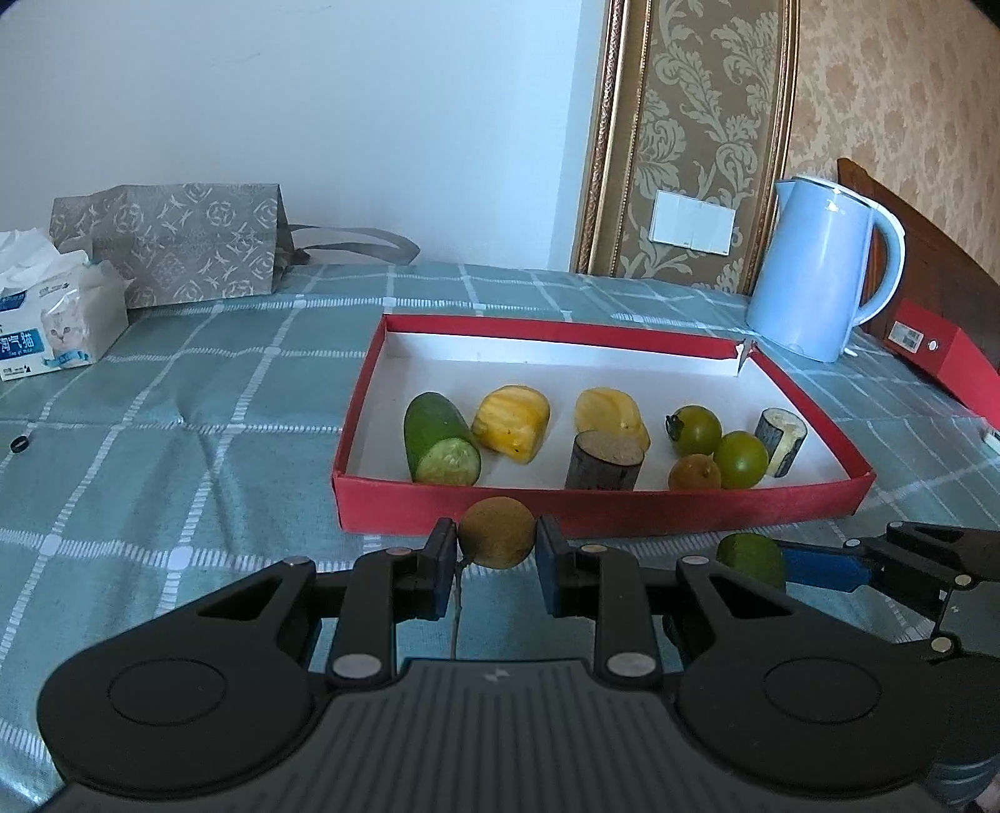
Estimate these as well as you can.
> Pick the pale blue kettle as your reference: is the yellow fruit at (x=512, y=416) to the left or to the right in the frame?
left
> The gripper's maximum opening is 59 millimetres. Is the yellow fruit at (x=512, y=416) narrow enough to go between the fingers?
yes
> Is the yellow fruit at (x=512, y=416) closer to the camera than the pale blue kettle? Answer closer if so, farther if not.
closer
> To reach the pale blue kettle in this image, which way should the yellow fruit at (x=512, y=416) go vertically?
up
